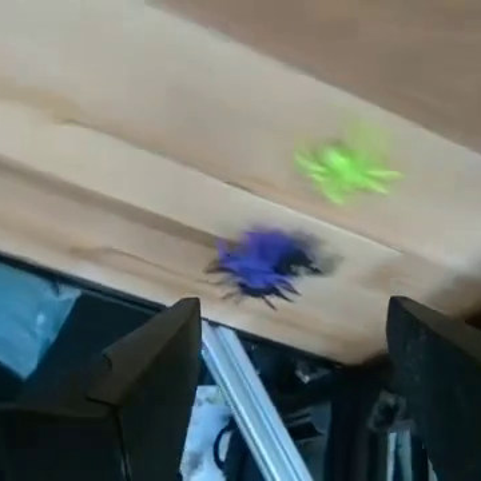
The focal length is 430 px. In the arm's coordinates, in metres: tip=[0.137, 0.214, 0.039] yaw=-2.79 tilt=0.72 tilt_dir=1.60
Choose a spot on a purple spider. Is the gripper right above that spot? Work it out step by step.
Purple spider: at (262, 261)
Where the gripper would land: (335, 175)
Offset right in the picture ≈ -0.021 m
Offset up in the picture ≈ -0.053 m
Picture right, in the arm's axes = (cos(yaw), sin(yaw)) = (cos(-2.79), sin(-2.79)) = (-0.939, -0.344)
Picture up, in the arm's axes = (-sin(yaw), cos(yaw)) = (0.344, -0.939)
Move = offset right × picture right + offset up × picture up = -0.021 × (-0.939, -0.344) + (-0.053) × (0.344, -0.939) = (0.001, 0.057) m
New position = tip + move = (0.137, 0.214) + (0.001, 0.057) = (0.138, 0.271) m
Distance to move = √(0.001² + 0.057²) = 0.057 m
Lined up (within 0.02 m)? 0.057 ≥ 0.02, so no
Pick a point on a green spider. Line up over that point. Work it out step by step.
Green spider: at (344, 170)
Where the gripper would land: (335, 175)
Offset right in the picture ≈ 0.002 m
Offset up in the picture ≈ 0.002 m
Picture right, in the arm's axes = (cos(yaw), sin(yaw)) = (cos(-2.79), sin(-2.79)) = (-0.939, -0.344)
Picture up, in the arm's axes = (-sin(yaw), cos(yaw)) = (0.344, -0.939)
Move = offset right × picture right + offset up × picture up = 0.002 × (-0.939, -0.344) + 0.002 × (0.344, -0.939) = (-0.001, -0.003) m
New position = tip + move = (0.137, 0.214) + (-0.001, -0.003) = (0.136, 0.211) m
Distance to move = √((-0.001)² + (-0.003)²) = 0.003 m
Lined up before moving (within 0.02 m)? 0.003 < 0.02, so yes
